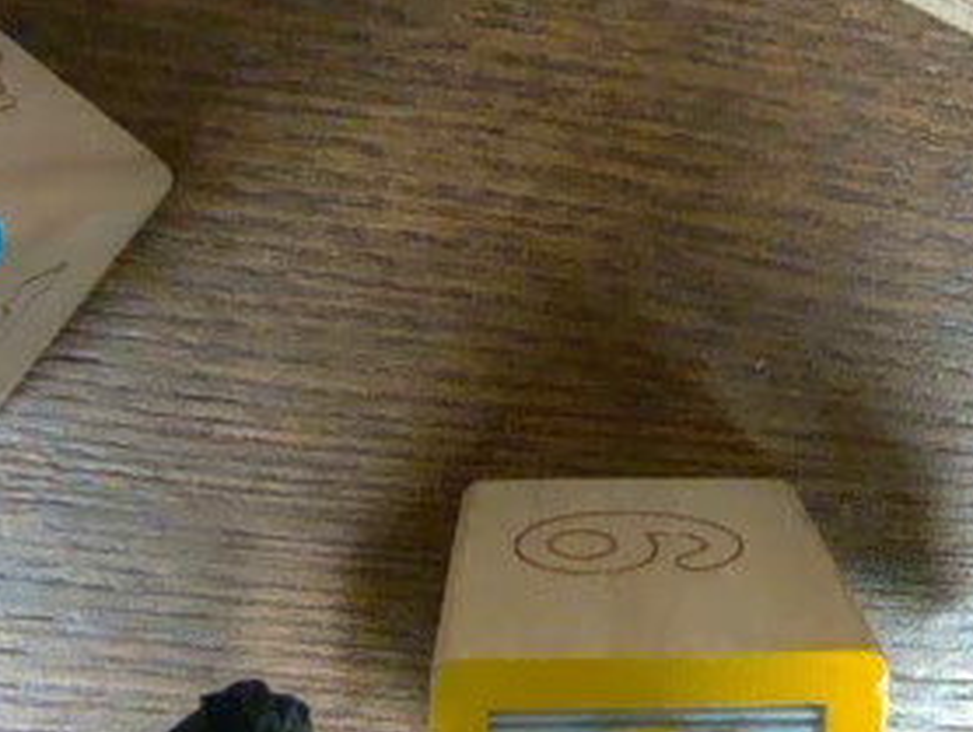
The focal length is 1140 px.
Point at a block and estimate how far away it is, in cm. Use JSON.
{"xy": [656, 649], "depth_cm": 7.3}
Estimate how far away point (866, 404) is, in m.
0.10
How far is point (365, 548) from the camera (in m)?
0.10
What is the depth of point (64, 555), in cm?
10.0
